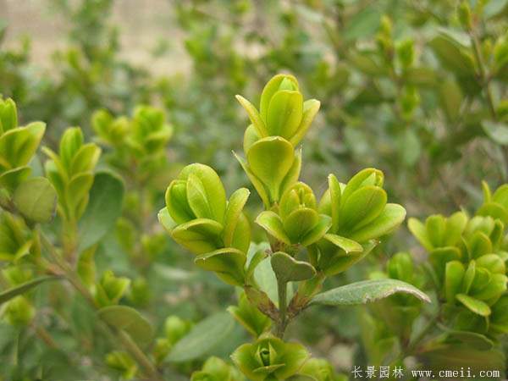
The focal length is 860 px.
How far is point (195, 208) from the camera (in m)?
0.14
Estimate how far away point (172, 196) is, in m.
0.14
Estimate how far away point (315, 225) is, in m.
0.14
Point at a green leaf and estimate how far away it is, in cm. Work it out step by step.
Location: (367, 292)
Edge pixels: (312, 298), (425, 294)
Apparent size = √((425 - 312)² + (298 - 294)²) = 113 px
Actual size ≈ 1.9 cm
Depth = focal length · actual size / apparent size = 860 · 1.9 / 113 = 14.5 cm
